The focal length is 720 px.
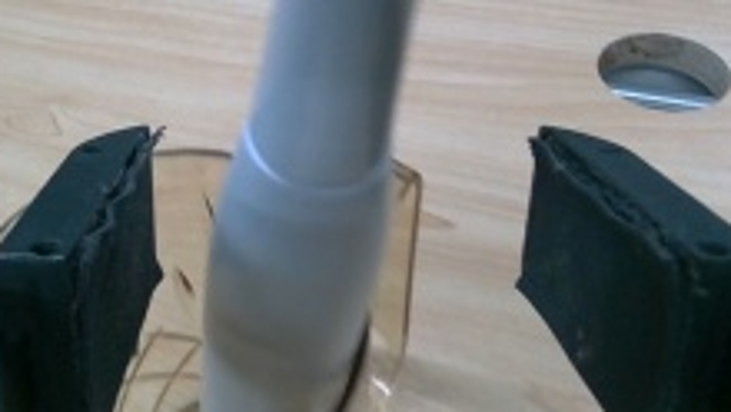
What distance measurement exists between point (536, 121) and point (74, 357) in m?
0.246

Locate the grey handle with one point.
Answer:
(327, 117)

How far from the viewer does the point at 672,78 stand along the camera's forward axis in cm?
31.4

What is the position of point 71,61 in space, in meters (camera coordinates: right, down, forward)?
(-0.143, -0.070, 0.333)

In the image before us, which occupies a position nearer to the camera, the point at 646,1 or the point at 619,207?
the point at 619,207

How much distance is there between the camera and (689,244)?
0.075 metres

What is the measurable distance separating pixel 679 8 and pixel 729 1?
0.021 meters

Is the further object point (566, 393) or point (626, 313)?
point (566, 393)

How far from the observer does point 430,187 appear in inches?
10.67

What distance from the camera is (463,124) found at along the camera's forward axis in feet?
0.956

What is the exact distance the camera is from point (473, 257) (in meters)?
0.251

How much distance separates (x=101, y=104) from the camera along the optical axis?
0.311 m

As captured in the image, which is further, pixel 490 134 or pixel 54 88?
pixel 54 88

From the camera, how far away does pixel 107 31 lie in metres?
0.347

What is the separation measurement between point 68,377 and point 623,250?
0.060m

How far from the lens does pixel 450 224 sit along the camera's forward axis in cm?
26.0

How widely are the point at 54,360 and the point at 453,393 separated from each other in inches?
6.53

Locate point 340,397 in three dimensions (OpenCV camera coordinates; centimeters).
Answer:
(-0.4, 2.9, 11.5)
